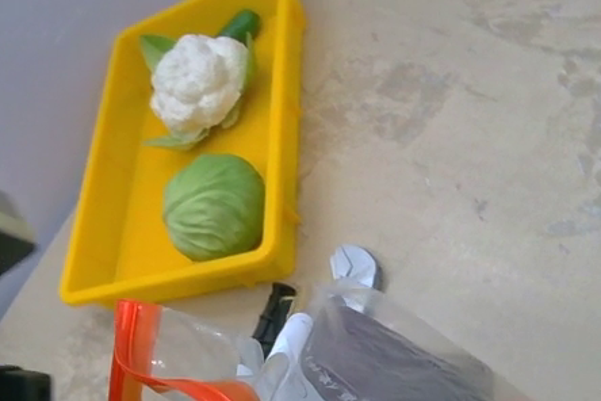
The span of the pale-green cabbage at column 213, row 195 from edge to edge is 3.5 inches.
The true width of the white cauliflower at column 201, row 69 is 3.7 inches.
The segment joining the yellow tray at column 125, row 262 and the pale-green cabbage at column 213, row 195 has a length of 7.5 inches.
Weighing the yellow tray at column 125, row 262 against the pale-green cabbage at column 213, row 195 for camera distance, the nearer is the pale-green cabbage.
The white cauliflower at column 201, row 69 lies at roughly 23.2 inches from the camera.
